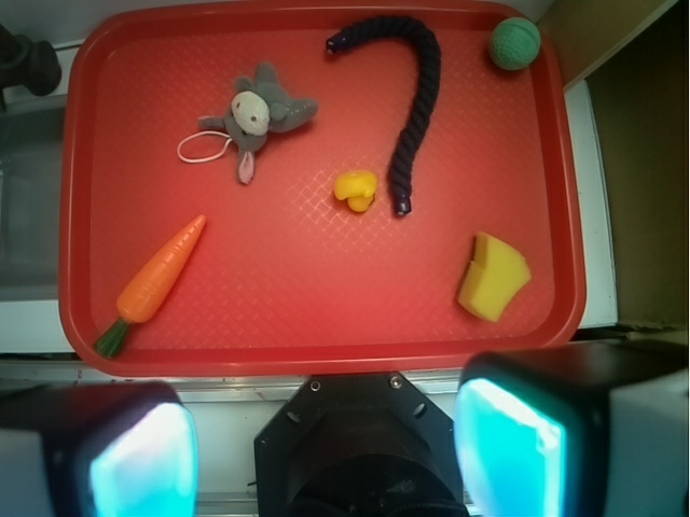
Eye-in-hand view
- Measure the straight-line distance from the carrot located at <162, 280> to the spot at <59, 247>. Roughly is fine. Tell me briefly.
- The distance is about 9 centimetres.
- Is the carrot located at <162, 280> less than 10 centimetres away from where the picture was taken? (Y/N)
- N
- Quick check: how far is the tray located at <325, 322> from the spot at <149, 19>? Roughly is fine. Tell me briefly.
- 30 centimetres
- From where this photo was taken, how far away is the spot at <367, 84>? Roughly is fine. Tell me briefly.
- Roughly 29 centimetres.
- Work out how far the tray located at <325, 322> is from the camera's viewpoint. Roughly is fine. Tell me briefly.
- About 28 centimetres from the camera.
